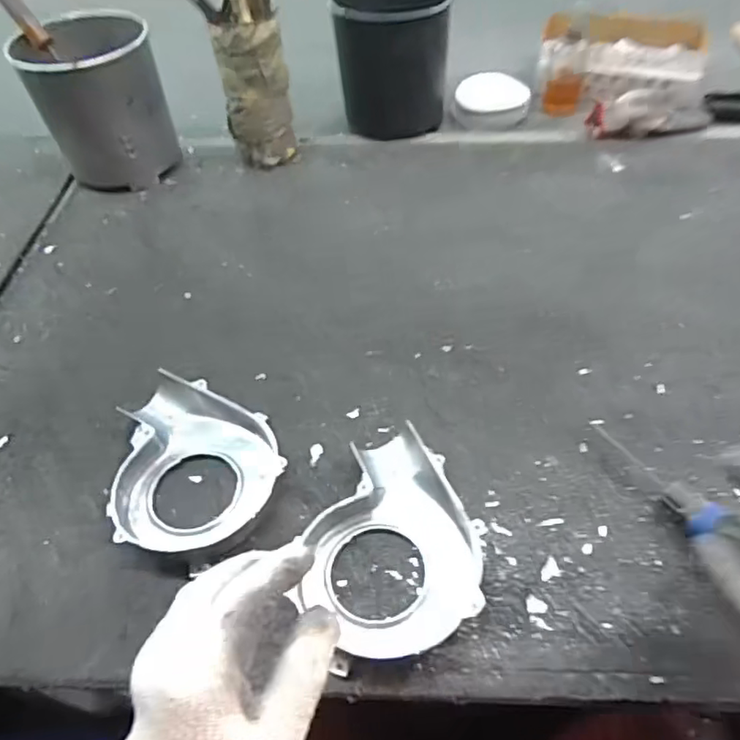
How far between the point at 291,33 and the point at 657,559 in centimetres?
120.7

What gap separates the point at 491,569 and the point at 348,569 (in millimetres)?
120

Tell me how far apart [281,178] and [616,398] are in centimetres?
58.2

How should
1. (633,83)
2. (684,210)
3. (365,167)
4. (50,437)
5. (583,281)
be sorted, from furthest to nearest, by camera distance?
1. (633,83)
2. (365,167)
3. (684,210)
4. (583,281)
5. (50,437)

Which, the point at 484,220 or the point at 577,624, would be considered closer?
the point at 577,624

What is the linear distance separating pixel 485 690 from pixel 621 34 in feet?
3.64

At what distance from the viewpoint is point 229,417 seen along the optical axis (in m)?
0.58

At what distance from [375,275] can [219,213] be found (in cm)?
26.3

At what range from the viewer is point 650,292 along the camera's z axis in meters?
0.68

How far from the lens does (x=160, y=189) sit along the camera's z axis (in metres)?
0.90

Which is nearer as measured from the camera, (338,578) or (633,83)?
(338,578)

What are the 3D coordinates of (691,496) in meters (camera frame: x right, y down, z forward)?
(0.277, 0.109, 0.482)

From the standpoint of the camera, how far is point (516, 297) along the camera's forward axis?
68.9cm

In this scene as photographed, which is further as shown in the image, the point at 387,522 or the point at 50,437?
the point at 50,437

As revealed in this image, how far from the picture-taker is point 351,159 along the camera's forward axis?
0.91m

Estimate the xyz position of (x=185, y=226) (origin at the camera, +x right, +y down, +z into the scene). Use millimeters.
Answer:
(-251, -194, 832)

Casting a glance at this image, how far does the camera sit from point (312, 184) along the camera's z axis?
87.3cm

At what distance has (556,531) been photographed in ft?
1.62

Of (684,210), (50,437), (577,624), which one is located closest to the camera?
(577,624)

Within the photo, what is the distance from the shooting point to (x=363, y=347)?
25.80 inches

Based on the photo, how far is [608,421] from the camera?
57.1 centimetres

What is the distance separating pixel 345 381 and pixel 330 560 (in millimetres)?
206

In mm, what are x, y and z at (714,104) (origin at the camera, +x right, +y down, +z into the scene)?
(566, -432, 968)
